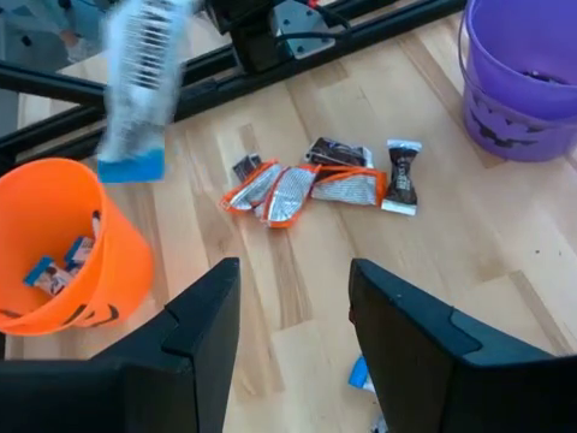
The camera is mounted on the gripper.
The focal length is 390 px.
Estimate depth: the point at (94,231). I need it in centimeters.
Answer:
From where the picture was taken, the point at (94,231) is about 40.8 cm away.
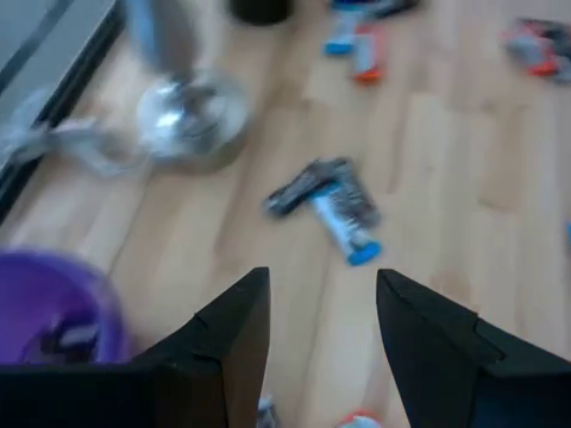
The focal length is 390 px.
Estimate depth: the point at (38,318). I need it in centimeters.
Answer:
From where the picture was taken, the point at (38,318) is about 35.2 cm away.
